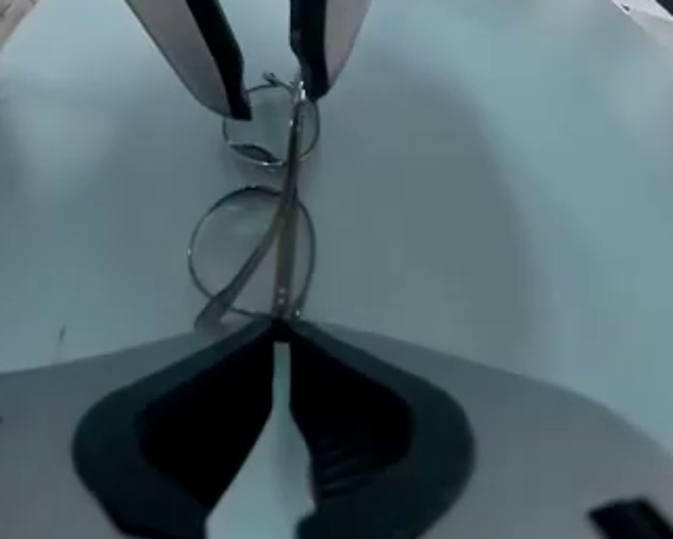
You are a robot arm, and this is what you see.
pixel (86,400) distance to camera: 12.2 cm
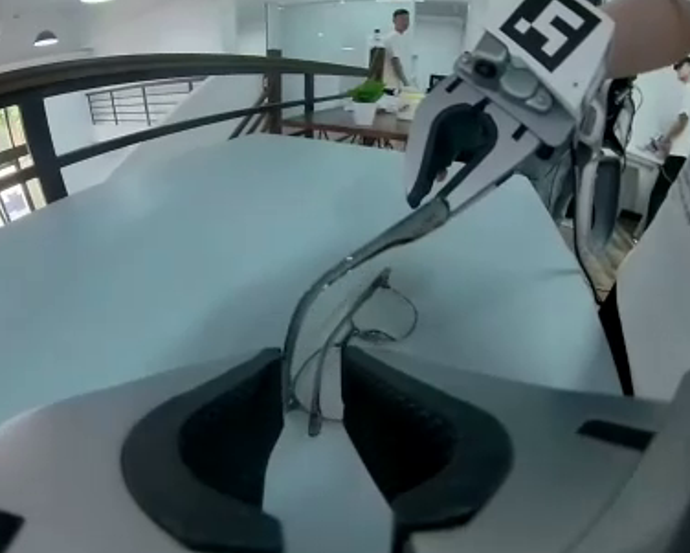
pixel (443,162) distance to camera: 22.1 cm
